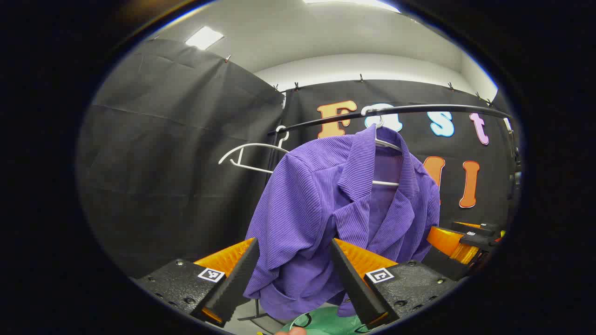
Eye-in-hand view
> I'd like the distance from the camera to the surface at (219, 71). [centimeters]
About 68 centimeters.
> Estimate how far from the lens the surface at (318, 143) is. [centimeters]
About 30 centimeters.
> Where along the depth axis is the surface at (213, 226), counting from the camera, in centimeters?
About 71 centimeters.
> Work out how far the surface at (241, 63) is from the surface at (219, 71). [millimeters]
About 2002 millimeters.
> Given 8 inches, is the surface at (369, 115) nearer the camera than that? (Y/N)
N.
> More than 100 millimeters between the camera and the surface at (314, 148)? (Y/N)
Y.
